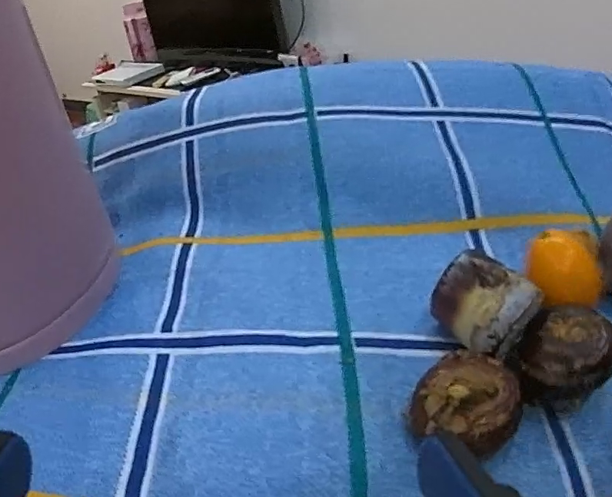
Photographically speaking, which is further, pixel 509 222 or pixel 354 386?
pixel 509 222

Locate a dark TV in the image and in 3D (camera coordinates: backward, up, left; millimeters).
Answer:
[214, 0], at (-1623, 973, 313)

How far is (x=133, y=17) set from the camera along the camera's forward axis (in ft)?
6.629

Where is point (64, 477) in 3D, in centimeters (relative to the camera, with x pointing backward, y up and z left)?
(-13.8, -8.2, 8.5)

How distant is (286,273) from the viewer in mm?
226

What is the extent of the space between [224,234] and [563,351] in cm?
18.3

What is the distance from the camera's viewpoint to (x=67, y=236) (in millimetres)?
199

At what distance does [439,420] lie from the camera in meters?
0.136

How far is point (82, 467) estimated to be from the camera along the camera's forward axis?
14.2 cm

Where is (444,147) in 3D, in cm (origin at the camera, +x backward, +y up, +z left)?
(-26.3, 5.9, -8.1)

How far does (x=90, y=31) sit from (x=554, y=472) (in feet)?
10.155

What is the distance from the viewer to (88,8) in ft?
7.786

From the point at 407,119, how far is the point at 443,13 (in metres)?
1.245

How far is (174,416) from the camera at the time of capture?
0.532ft

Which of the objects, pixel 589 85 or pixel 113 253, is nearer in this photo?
pixel 113 253

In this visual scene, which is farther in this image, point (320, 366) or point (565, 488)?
point (320, 366)

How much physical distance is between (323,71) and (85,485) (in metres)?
0.280

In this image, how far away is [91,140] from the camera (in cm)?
30.9
